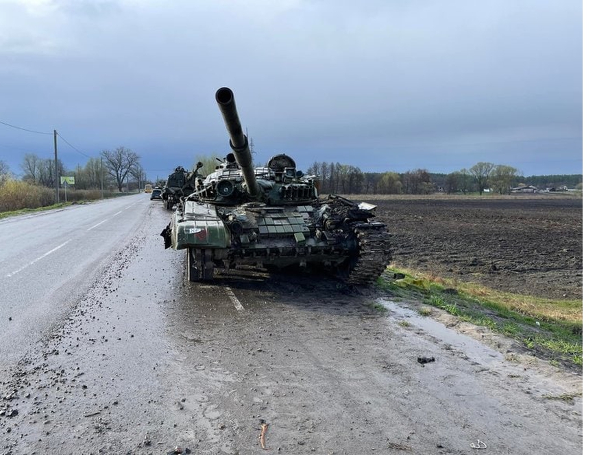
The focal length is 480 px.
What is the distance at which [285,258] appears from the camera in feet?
25.5

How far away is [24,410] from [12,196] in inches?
1384

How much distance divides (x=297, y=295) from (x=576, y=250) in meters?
11.9

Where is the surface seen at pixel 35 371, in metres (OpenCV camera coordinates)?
(-2.50, 1.34, 4.33)

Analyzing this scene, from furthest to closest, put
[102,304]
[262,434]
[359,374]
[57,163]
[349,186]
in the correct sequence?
[349,186], [57,163], [102,304], [359,374], [262,434]

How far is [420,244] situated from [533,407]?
12493mm

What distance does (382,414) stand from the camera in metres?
3.64

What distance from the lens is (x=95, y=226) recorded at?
18546mm

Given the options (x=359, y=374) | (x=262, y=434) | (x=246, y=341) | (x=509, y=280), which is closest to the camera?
(x=262, y=434)

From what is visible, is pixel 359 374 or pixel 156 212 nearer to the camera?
pixel 359 374

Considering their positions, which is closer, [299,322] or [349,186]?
[299,322]

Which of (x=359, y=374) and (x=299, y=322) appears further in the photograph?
(x=299, y=322)

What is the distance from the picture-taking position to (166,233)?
869 centimetres

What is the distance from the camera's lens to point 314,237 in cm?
797

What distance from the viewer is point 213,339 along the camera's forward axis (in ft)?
17.3

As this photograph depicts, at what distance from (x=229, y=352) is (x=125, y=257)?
701 centimetres

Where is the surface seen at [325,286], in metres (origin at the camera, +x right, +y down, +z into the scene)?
(0.37, 1.01, 8.25)

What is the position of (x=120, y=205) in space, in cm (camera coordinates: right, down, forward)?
(-1441, -172, 3692)

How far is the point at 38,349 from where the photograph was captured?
4.90m

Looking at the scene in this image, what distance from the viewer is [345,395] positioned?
156 inches

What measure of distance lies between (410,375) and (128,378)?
2537 mm

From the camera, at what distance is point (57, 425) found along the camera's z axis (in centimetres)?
335

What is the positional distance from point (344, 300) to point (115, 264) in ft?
17.6
